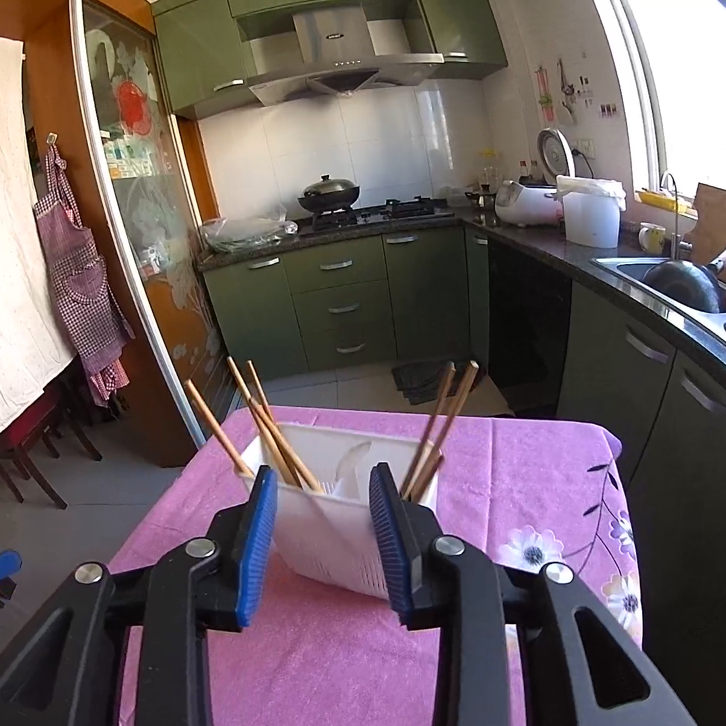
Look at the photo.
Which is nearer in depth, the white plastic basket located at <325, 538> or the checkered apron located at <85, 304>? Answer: The white plastic basket.
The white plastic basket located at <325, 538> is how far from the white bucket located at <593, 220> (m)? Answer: 1.192 metres.
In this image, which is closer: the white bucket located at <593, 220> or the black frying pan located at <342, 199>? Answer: The white bucket.
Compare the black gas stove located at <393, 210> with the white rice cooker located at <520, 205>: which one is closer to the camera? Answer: The white rice cooker.
